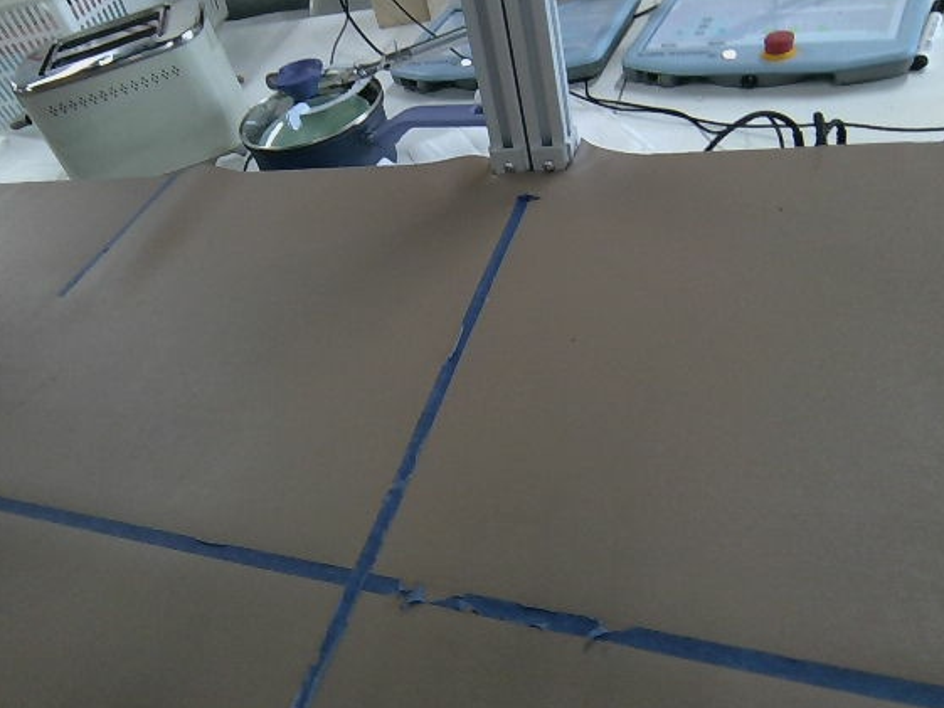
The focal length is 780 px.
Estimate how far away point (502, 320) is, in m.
0.523
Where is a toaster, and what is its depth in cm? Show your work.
Pixel: (133, 96)
Opposite edges: (41, 130), (229, 67)
Apparent size = sqrt((229 - 41)^2 + (130 - 67)^2) = 198 px
Actual size: about 24.3 cm
Distance = focal length * actual size / apparent size = 780 * 24.3 / 198 = 95.7 cm
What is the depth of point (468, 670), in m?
0.354
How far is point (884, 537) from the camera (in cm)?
34.9
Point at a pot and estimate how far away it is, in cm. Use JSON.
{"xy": [339, 126], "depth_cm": 83.4}
